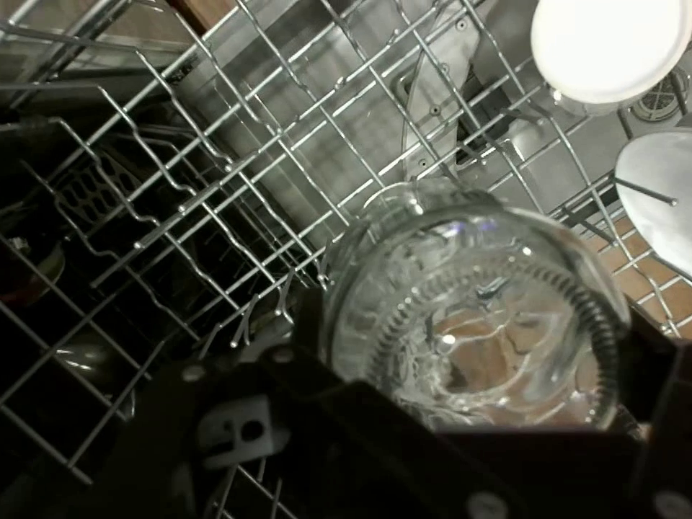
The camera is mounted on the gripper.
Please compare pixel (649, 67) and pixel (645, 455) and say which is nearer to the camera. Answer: Pixel (645, 455)
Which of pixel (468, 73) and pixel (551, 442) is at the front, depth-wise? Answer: Pixel (551, 442)
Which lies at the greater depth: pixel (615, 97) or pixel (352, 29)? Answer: Pixel (352, 29)
